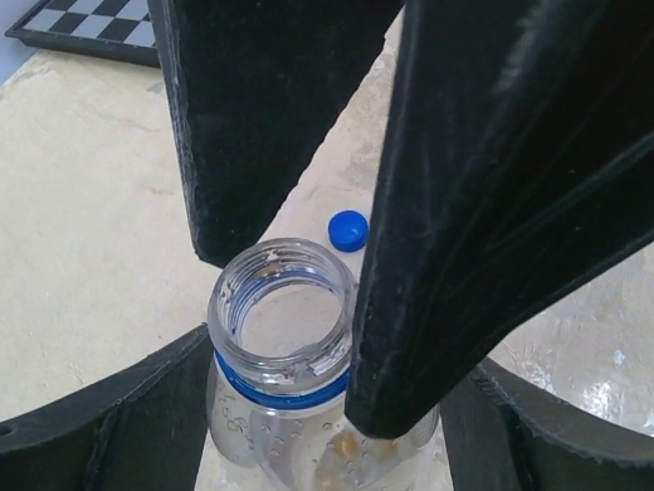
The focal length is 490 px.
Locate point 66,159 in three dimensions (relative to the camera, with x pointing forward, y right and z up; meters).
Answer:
(0.465, -0.240, 0.079)

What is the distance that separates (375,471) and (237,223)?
2.64 inches

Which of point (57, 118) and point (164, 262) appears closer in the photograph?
point (164, 262)

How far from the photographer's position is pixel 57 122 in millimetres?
495

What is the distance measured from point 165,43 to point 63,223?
1.254 feet

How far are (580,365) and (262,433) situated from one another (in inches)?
9.90

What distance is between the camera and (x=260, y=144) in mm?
107

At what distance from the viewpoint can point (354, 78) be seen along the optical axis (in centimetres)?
11.4

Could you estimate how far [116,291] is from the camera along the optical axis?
37.7cm

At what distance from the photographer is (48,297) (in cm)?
38.4

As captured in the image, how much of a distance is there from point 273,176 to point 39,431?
0.066m

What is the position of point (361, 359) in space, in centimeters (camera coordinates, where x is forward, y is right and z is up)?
(7.0, 0.5, -1.6)

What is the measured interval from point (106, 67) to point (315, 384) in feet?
1.762

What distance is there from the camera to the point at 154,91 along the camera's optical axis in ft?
1.628

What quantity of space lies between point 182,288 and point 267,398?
285 millimetres

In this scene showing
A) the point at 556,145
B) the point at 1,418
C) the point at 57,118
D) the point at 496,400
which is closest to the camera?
the point at 556,145

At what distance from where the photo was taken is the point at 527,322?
0.309 metres

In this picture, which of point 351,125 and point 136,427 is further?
point 351,125

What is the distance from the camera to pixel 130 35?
519mm

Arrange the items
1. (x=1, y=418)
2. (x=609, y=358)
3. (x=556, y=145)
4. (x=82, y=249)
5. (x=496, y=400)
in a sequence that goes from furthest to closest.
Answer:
(x=82, y=249)
(x=1, y=418)
(x=609, y=358)
(x=496, y=400)
(x=556, y=145)

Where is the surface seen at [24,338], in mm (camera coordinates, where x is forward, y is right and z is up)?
(368, -223, -68)

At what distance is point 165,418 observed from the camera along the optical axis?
108mm

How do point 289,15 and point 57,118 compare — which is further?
point 57,118
